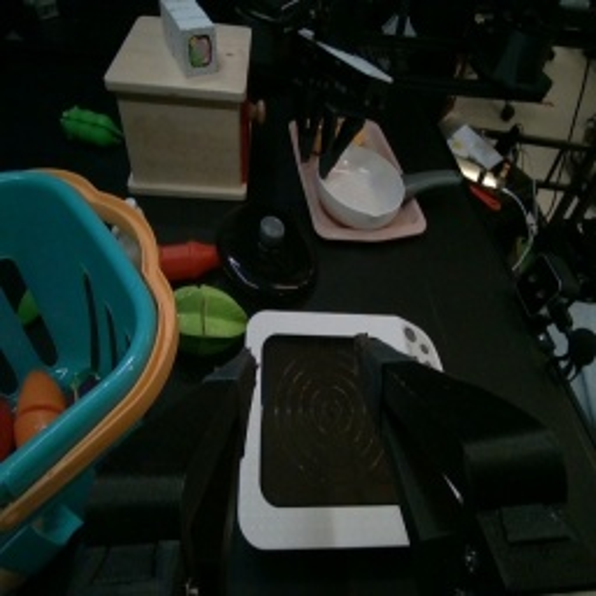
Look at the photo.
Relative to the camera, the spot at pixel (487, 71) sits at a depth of 72.6 centimeters.
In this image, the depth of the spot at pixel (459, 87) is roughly 74.1 centimeters.
